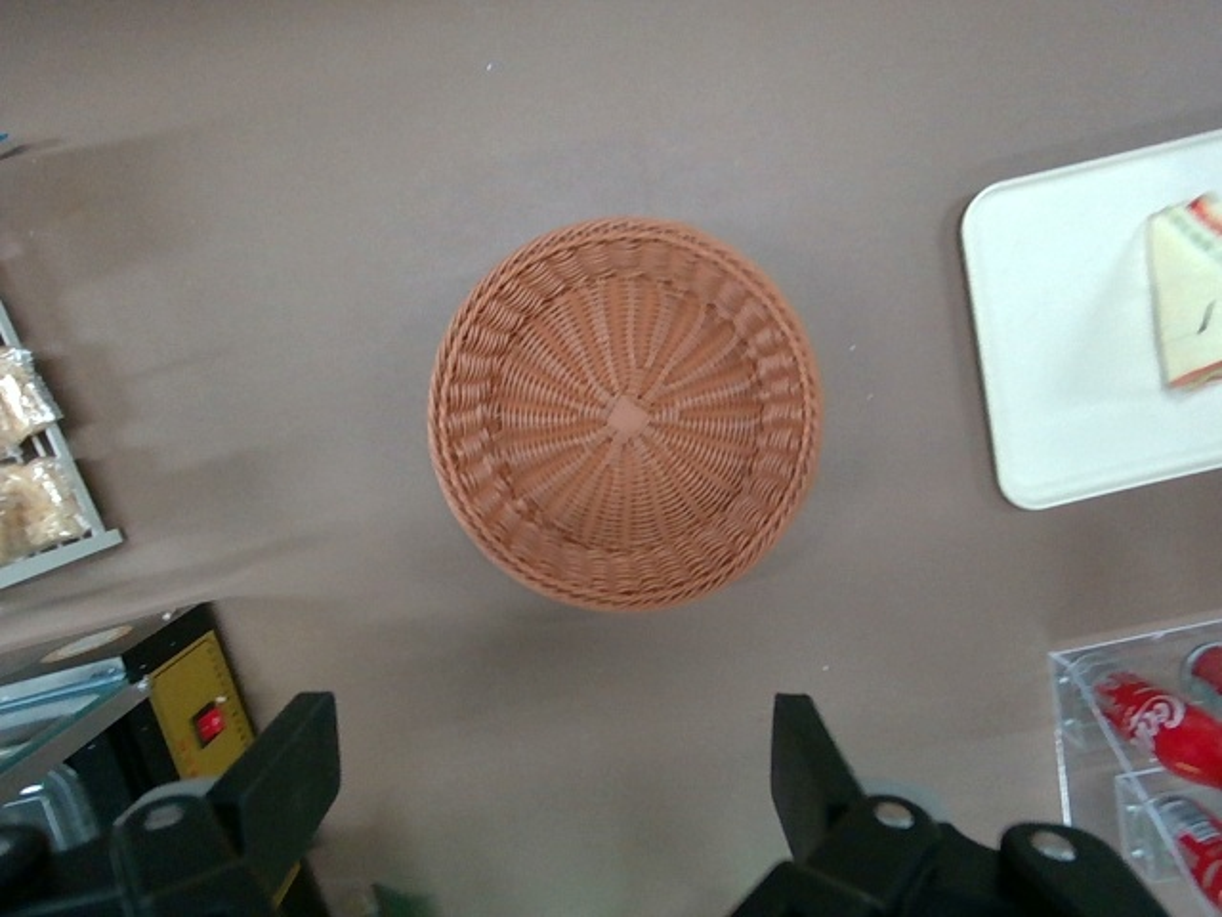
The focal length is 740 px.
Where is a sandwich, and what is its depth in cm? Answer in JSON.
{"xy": [1188, 289], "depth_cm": 58.6}
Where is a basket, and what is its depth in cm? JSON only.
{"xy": [627, 411], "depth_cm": 59.4}
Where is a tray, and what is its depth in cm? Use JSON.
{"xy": [1068, 325], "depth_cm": 59.8}
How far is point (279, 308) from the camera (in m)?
0.59
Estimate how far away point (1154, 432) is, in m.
0.61
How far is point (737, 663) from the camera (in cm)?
64.4
